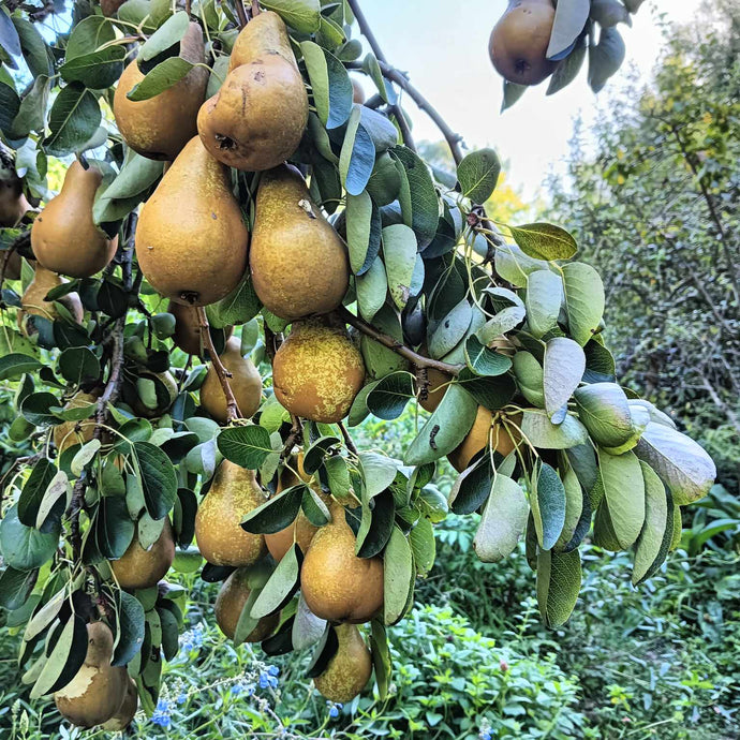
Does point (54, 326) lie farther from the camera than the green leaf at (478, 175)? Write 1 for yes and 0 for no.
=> 1
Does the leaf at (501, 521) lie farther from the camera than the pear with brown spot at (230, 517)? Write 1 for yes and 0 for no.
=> 0
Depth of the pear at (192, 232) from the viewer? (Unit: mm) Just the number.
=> 644
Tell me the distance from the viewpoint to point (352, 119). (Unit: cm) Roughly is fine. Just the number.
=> 67
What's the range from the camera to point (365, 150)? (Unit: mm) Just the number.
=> 660
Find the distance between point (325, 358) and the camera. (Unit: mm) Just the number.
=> 706
